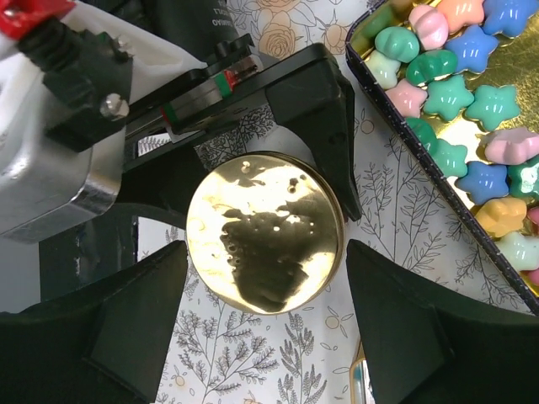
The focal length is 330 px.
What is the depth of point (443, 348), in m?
0.066
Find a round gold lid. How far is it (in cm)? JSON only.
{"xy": [264, 231], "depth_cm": 16.4}
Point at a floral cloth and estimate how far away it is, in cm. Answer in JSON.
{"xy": [231, 357], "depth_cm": 25.9}
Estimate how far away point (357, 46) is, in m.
0.175
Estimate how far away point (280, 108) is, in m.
0.107
